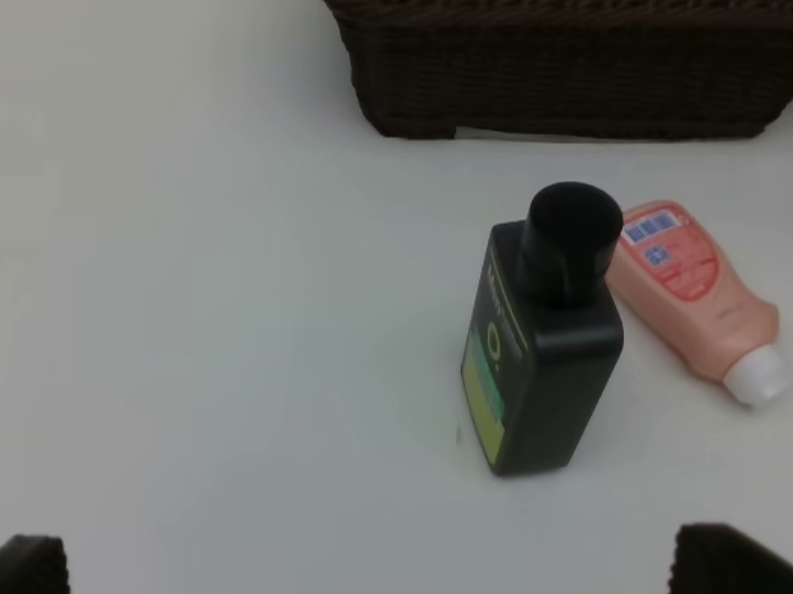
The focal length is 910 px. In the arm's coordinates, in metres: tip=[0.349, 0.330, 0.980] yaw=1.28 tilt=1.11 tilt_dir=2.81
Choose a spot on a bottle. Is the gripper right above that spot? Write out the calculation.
Bottle: pixel (546, 348)
Going straight down, the gripper lands: below the image
Gap right in the image ~ 0.081 m
Gap up in the image ~ 0.152 m
Image right, in the arm's axes = (cos(yaw), sin(yaw)) = (cos(1.28), sin(1.28)) = (0.287, 0.958)
Image up, in the arm's axes = (-sin(yaw), cos(yaw)) = (-0.958, 0.287)
Move = gap right * image right + gap up * image up = 0.081 * (0.287, 0.958) + 0.152 * (-0.958, 0.287) = (-0.122, 0.121) m
Target = tip + move = (0.349, 0.330) + (-0.122, 0.121) = (0.227, 0.451) m
Length of the move = sqrt((-0.122)**2 + 0.121**2) = 0.172 m
Lined up (within 0.02 m)? 0.172 >= 0.02, so no
